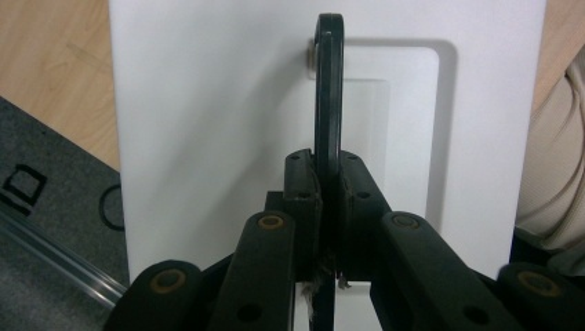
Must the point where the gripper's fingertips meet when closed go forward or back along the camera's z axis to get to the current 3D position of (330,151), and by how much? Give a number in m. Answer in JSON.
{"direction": "back", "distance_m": 0.023}

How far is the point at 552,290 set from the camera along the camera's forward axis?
0.180ft

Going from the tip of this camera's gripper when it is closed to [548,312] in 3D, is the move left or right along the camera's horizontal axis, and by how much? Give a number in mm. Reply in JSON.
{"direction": "right", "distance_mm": 34}

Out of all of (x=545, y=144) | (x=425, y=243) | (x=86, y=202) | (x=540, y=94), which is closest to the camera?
(x=425, y=243)

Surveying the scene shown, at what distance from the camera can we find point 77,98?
30.0 cm

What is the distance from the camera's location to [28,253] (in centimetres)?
102.5

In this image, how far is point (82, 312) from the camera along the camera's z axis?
1030 millimetres

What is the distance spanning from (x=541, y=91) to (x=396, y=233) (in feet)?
1.00

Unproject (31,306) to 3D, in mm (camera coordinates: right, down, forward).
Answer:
(-911, 492, 1038)

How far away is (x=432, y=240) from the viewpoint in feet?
0.22

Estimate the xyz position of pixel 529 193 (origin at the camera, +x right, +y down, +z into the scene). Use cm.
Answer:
(26.9, 3.2, 33.8)

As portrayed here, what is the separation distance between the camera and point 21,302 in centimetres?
103.8

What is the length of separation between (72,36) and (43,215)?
1.02 meters

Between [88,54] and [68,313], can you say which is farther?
[68,313]

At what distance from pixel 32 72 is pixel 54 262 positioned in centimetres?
100.0

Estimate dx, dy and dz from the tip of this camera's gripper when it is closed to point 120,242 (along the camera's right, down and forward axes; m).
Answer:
(-0.596, 0.253, 0.901)

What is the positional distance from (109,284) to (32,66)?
956 mm

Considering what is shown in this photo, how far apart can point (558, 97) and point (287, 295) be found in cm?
40.1

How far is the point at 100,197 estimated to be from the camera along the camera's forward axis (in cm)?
100.7

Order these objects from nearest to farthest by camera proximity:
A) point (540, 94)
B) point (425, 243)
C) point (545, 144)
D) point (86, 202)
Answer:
point (425, 243) → point (540, 94) → point (545, 144) → point (86, 202)

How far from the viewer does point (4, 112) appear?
1.00 m

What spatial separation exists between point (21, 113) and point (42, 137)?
0.332 feet

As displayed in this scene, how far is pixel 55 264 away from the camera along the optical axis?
1.02m

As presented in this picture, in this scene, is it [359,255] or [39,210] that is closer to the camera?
[359,255]

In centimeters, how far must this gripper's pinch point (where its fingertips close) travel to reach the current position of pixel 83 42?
31.2

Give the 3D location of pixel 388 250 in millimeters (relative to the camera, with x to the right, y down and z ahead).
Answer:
(22, 19, 67)

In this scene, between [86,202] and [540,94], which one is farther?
[86,202]
